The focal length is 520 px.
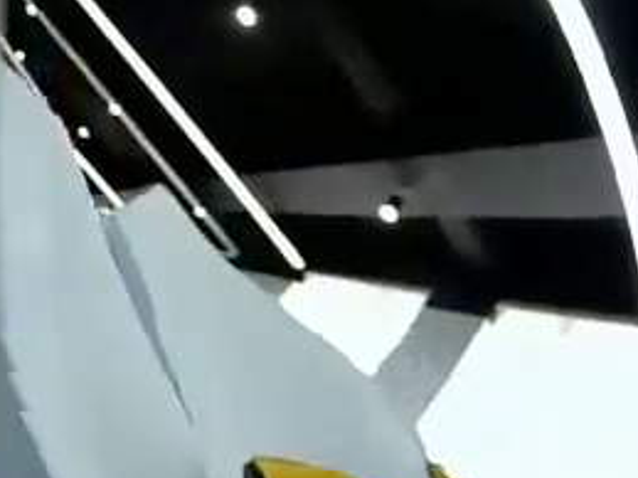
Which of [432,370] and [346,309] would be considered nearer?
[432,370]

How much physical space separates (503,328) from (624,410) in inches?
44.95

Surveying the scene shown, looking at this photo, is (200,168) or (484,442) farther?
(200,168)

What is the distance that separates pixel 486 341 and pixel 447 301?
0.579 meters

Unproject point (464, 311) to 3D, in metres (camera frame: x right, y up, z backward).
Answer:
(1.097, -0.536, -3.772)

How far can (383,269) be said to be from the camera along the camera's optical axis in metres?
4.504

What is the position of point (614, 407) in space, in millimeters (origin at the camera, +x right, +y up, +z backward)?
(1702, -930, -2484)

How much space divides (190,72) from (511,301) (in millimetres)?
3025

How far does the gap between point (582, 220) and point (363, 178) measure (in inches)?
61.52

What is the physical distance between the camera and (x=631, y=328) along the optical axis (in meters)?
2.822

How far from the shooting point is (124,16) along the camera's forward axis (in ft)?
12.571

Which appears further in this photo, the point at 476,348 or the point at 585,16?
the point at 476,348

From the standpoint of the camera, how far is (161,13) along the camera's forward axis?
3.557 meters

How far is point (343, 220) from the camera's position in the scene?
431.4 cm

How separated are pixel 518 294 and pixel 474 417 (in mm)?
998

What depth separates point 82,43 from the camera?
177.34 inches

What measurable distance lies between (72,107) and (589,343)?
5.659 meters

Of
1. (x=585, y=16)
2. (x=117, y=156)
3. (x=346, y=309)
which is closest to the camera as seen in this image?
(x=585, y=16)

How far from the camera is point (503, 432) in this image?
2779mm

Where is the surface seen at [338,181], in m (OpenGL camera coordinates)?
(0.152, 0.427, -3.873)

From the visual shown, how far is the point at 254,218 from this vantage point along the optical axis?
513.6 cm

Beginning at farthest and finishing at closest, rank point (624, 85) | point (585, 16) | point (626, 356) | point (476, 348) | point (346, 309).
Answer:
point (346, 309)
point (476, 348)
point (626, 356)
point (624, 85)
point (585, 16)

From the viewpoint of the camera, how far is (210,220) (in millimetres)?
5786
